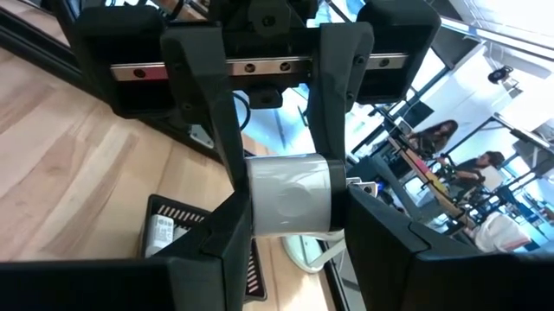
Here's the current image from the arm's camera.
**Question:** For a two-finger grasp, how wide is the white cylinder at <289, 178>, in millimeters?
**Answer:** Around 28 mm.

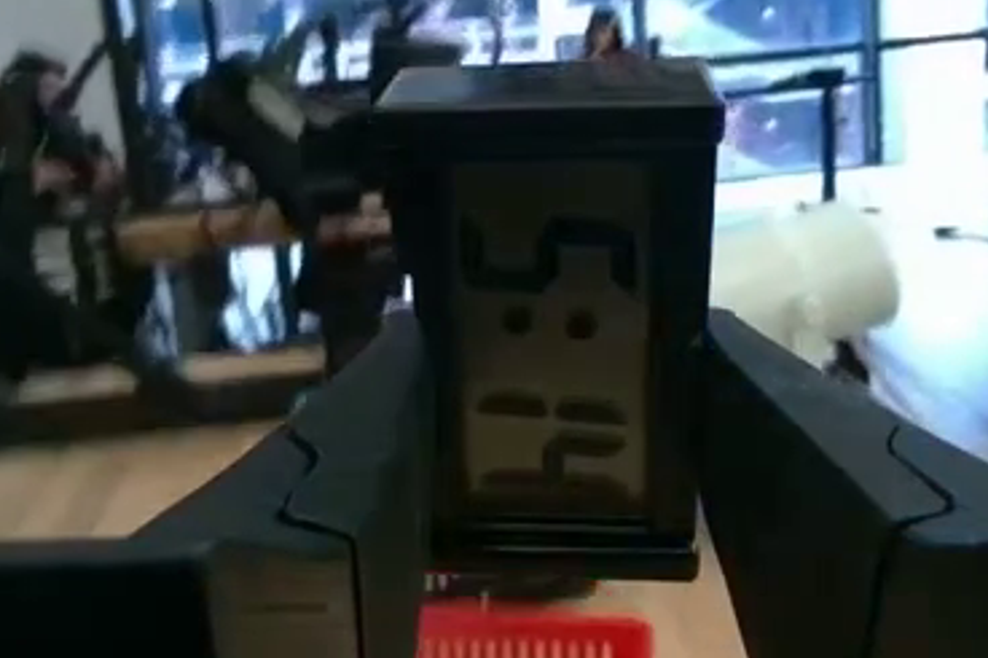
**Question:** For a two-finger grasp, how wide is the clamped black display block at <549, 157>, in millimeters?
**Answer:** Around 30 mm.

